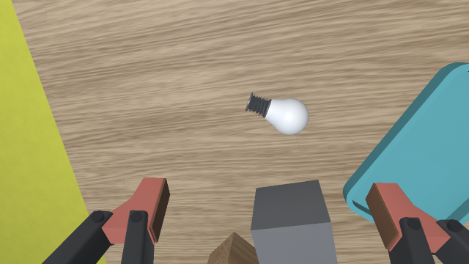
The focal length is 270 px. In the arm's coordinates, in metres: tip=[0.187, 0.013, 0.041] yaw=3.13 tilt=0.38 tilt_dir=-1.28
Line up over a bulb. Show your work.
Bulb: at (281, 113)
Going straight down, the gripper lands at: (271, 123)
Error right in the picture ~ 0.007 m
Error up in the picture ~ 0.011 m
Picture right, in the arm's axes = (cos(yaw), sin(yaw)) = (cos(3.13), sin(3.13)) = (-1.000, 0.012)
Picture up, in the arm's axes = (-sin(yaw), cos(yaw)) = (-0.012, -1.000)
Move = error right * picture right + error up * picture up = 0.007 * (-1.000, 0.012) + 0.011 * (-0.012, -1.000) = (-0.007, -0.011) m
New position = tip + move = (0.187, 0.013) + (-0.007, -0.011) = (0.180, 0.002) m
Distance to move = sqrt((-0.007)**2 + (-0.011)**2) = 0.013 m
Lined up before the move (within 0.02 m)? 0.013 < 0.02, so yes
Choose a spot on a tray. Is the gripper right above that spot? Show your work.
Tray: at (424, 152)
Going straight down, the gripper lands at: (271, 123)
Error right in the picture ~ 0.127 m
Error up in the picture ~ -0.022 m
Picture right, in the arm's axes = (cos(yaw), sin(yaw)) = (cos(3.13), sin(3.13)) = (-1.000, 0.012)
Picture up, in the arm's axes = (-sin(yaw), cos(yaw)) = (-0.012, -1.000)
Move = error right * picture right + error up * picture up = 0.127 * (-1.000, 0.012) + (-0.022) * (-0.012, -1.000) = (-0.127, 0.024) m
New position = tip + move = (0.187, 0.013) + (-0.127, 0.024) = (0.060, 0.037) m
Distance to move = sqrt((-0.127)**2 + 0.024**2) = 0.129 m
Lined up (within 0.02 m)? 0.129 >= 0.02, so no
